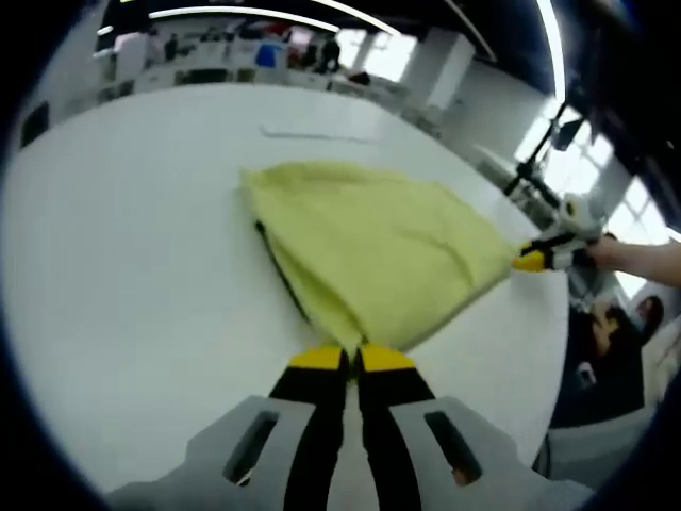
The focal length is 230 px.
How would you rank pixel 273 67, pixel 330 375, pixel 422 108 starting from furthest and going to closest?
pixel 422 108 > pixel 273 67 > pixel 330 375

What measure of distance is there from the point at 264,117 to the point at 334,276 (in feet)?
1.358

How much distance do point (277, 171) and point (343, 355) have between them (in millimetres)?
189

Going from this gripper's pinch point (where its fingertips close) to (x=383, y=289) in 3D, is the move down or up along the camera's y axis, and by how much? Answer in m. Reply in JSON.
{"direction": "up", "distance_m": 0.022}

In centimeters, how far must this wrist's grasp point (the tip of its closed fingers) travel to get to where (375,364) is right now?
4.1

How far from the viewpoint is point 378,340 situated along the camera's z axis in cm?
12.8

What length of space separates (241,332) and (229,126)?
1.199ft

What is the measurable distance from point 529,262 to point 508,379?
18.0cm

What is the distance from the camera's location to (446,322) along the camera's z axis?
180 mm

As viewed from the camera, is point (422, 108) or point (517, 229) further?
point (422, 108)

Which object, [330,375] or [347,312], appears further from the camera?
[347,312]

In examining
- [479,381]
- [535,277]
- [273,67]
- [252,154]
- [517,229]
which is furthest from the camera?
[273,67]

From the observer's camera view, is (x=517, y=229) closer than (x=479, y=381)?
No

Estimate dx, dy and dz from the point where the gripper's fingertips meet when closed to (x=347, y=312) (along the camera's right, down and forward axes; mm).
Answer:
(1, -12, 9)

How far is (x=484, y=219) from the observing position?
0.349 m

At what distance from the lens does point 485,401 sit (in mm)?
132

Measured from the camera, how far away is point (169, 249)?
13.9 centimetres

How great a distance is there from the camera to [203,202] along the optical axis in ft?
0.605

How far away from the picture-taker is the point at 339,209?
21.8 cm

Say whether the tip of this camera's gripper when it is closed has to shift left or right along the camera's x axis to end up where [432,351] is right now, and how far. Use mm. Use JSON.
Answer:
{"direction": "right", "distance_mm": 68}

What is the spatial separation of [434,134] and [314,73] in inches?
79.24

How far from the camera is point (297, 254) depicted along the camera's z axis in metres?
0.152

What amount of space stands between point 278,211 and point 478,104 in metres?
5.480

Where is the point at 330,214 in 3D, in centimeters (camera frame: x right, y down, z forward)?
(-1.7, -3.2, 20.5)

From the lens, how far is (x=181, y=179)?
0.636 ft

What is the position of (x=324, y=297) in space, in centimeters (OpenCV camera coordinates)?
(-1.6, 2.9, 13.6)

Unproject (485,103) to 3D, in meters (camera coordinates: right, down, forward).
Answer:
(2.956, -3.159, 3.484)
